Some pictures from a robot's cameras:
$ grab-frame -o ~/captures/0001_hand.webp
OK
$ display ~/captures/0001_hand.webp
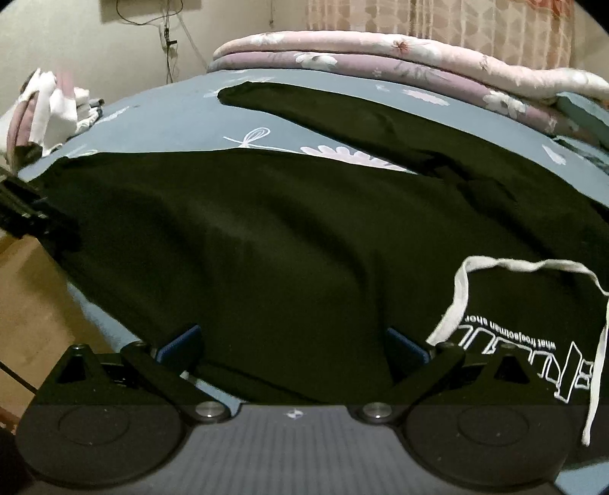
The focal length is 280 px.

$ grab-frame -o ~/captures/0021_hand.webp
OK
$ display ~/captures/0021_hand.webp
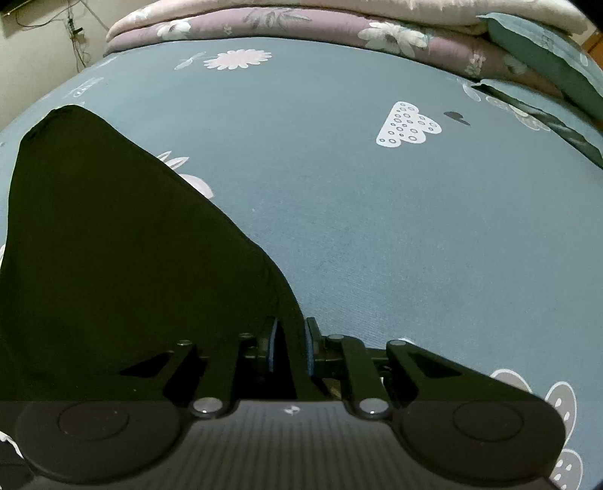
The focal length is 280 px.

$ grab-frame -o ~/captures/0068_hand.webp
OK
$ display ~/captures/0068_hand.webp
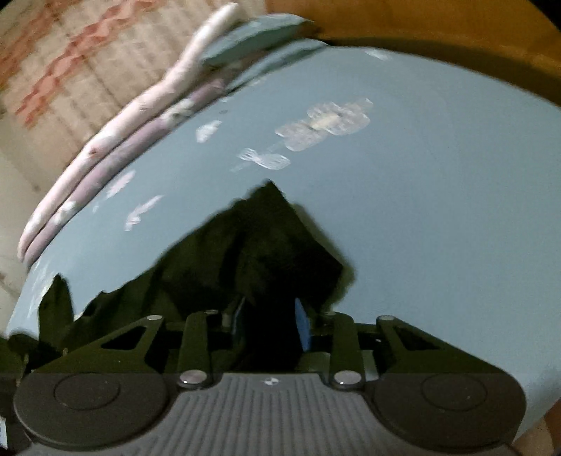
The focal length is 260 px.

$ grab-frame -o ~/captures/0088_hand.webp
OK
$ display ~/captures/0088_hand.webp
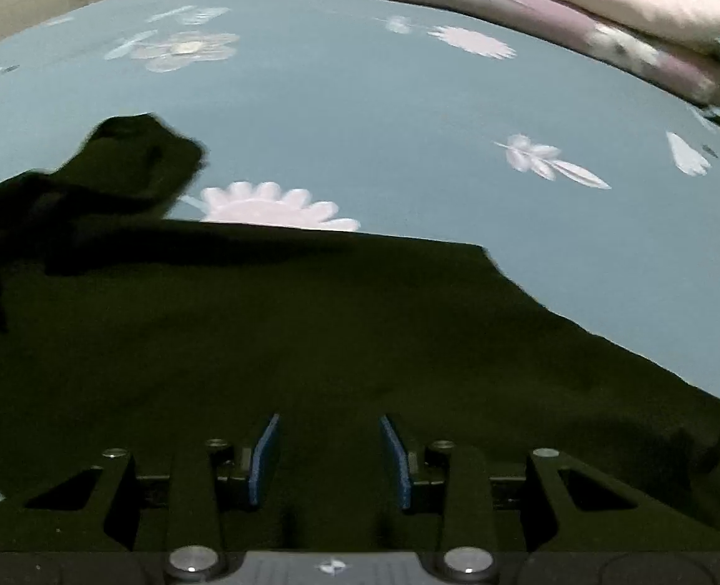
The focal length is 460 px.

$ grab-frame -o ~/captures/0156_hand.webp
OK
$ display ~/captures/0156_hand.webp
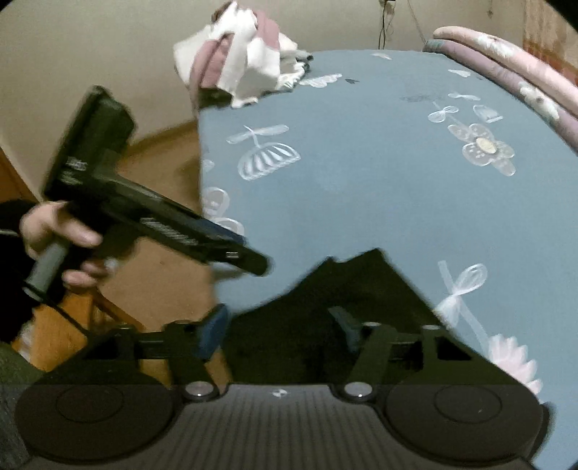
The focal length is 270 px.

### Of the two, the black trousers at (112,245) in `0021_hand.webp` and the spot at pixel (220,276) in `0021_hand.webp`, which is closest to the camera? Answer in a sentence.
Of the spot at pixel (220,276) in `0021_hand.webp` and the black trousers at (112,245) in `0021_hand.webp`, the one nearer the lens is the spot at pixel (220,276) in `0021_hand.webp`.

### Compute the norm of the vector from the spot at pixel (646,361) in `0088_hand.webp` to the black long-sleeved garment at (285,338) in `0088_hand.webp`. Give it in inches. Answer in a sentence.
From the spot at pixel (646,361) in `0088_hand.webp` to the black long-sleeved garment at (285,338) in `0088_hand.webp` it is 8.9 inches.

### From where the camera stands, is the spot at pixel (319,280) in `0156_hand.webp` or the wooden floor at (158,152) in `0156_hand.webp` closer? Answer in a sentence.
Measured from the camera, the closer of the spot at pixel (319,280) in `0156_hand.webp` and the wooden floor at (158,152) in `0156_hand.webp` is the spot at pixel (319,280) in `0156_hand.webp`.

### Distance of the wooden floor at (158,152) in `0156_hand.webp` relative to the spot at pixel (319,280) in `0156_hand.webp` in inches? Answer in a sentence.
The spot at pixel (319,280) in `0156_hand.webp` and the wooden floor at (158,152) in `0156_hand.webp` are 56.1 inches apart.

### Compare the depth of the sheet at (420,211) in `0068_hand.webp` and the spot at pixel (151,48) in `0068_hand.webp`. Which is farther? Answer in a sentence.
Given the sheet at (420,211) in `0068_hand.webp` and the spot at pixel (151,48) in `0068_hand.webp`, the farther one from the lens is the spot at pixel (151,48) in `0068_hand.webp`.

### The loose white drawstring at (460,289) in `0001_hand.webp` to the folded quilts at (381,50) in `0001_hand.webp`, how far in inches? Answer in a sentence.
The loose white drawstring at (460,289) in `0001_hand.webp` and the folded quilts at (381,50) in `0001_hand.webp` sit about 42.6 inches from each other.

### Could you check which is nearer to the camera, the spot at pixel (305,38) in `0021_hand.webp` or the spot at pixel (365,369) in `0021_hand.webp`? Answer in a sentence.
Between the spot at pixel (305,38) in `0021_hand.webp` and the spot at pixel (365,369) in `0021_hand.webp`, the one closer to the camera is the spot at pixel (365,369) in `0021_hand.webp`.

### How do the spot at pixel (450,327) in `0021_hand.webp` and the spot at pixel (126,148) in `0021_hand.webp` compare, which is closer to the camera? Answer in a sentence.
The nearer to the camera, of the spot at pixel (450,327) in `0021_hand.webp` and the spot at pixel (126,148) in `0021_hand.webp`, is the spot at pixel (450,327) in `0021_hand.webp`.

